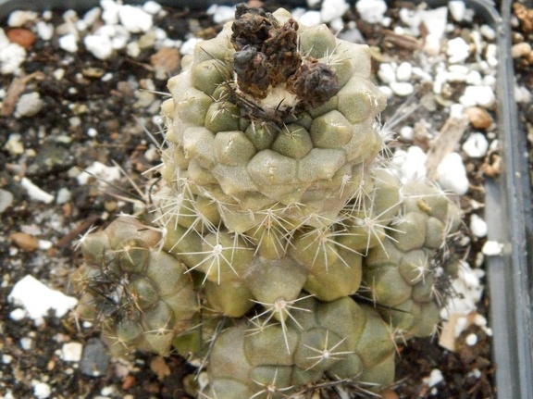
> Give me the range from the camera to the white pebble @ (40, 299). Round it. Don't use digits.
Seventeen centimetres.
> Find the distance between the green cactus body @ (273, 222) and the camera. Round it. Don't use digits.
Fourteen centimetres.
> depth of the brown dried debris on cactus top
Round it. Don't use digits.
Twelve centimetres.
